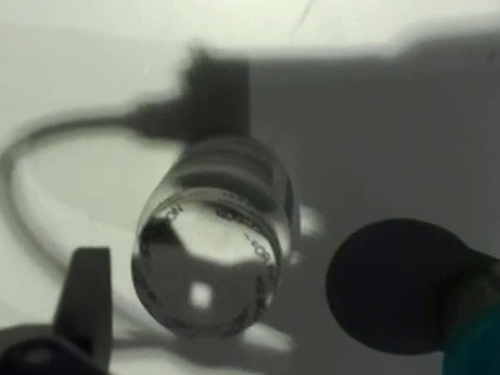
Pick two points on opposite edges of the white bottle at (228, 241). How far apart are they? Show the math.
Actual span ≈ 4.0 cm
Endpoints: (143, 208), (286, 263)
Span in pixels = √((286 - 143)² + (263 - 208)²) = 153 px
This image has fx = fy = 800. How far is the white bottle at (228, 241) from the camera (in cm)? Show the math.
Distance = focal length × actual span / span in pixels = 800 × 4.0 / 153 = 20.9 cm
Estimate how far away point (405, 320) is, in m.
0.29
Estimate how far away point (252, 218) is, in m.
0.21
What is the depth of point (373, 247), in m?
0.29
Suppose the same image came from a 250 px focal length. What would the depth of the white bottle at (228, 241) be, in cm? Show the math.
Distance = focal length × actual span / span in pixels = 250 × 4.0 / 153 = 6.5 cm
